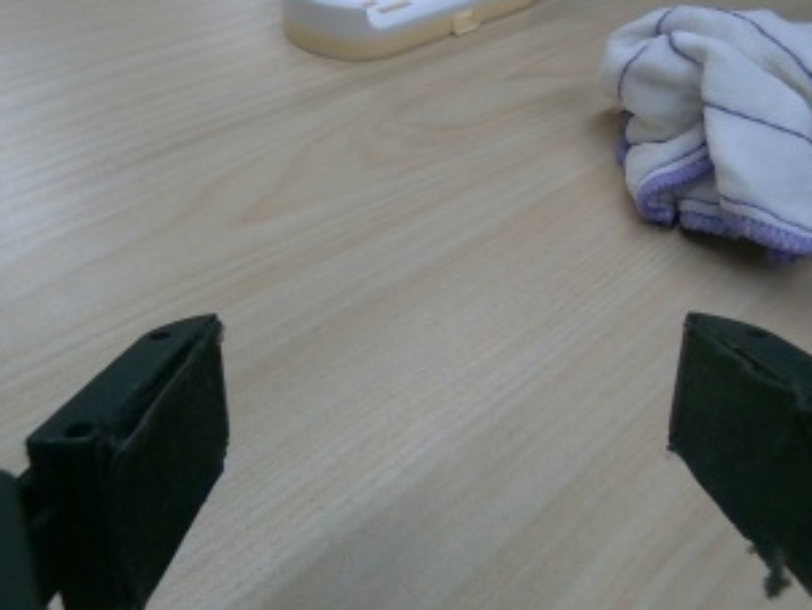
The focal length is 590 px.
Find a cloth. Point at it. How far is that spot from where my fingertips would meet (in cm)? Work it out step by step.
Where the fingertips would meet: pixel (454, 341), depth: about 11.4 cm
Cloth: pixel (775, 149), depth: about 19.5 cm
Ahead = object depth - fingertip depth = 19.5 - 11.4 = 8.1 cm
Right of the fingertips: about 11.5 cm
Down from the fingertips: about -5.9 cm
Straight-line distance = sqrt(ahead^2 + right^2 + down^2) = sqrt(8.1^2 + 11.5^2 + (-5.9)^2) = 15.3 cm
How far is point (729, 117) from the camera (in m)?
0.199
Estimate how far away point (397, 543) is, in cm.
13.9
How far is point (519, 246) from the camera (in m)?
0.210
